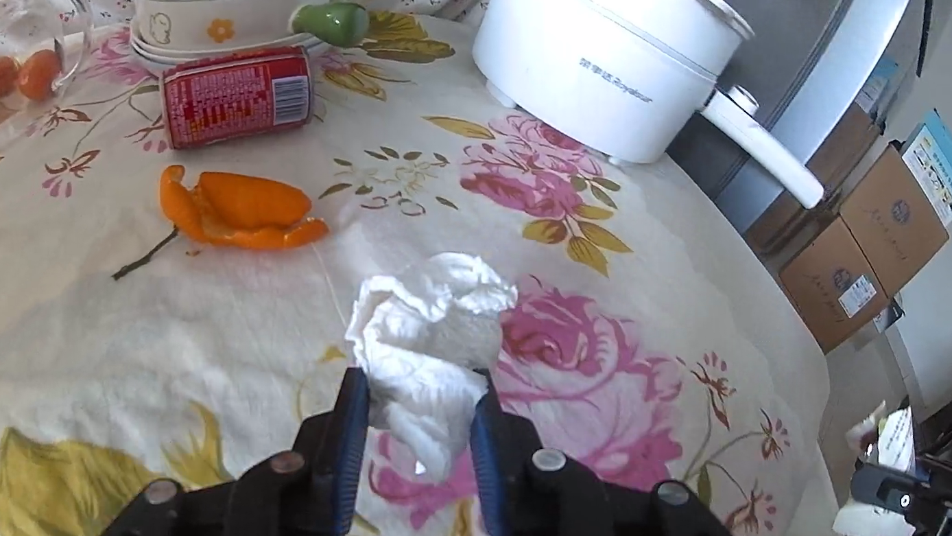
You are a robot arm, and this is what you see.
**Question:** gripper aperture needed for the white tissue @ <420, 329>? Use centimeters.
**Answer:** Maybe 3.8 centimeters.

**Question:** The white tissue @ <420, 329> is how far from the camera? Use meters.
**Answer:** Around 0.110 meters.

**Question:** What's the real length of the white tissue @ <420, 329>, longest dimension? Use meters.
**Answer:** around 0.054 meters

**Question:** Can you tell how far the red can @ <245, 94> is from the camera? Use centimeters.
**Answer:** It's about 19.7 centimeters away.

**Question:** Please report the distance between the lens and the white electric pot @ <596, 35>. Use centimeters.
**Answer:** Somewhere near 24.4 centimeters.

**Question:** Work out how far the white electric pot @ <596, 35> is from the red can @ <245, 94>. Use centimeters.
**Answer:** It's about 23.6 centimeters.

